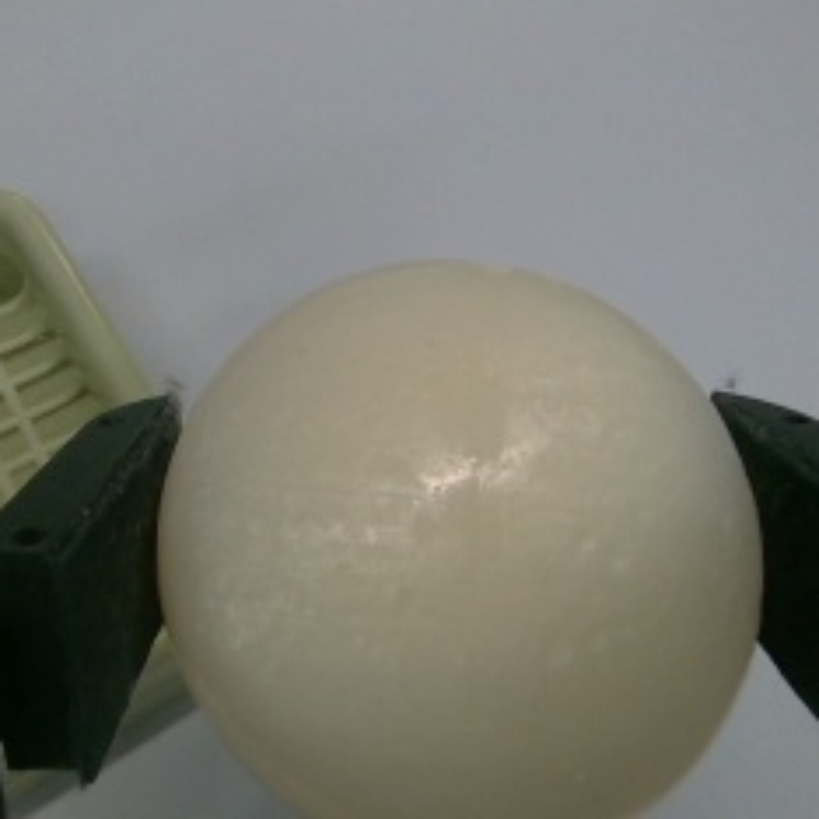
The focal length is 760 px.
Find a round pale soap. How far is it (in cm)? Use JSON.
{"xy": [460, 540], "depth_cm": 6.9}
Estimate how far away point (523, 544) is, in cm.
6.9
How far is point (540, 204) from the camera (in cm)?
23.1
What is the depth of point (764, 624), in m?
0.084
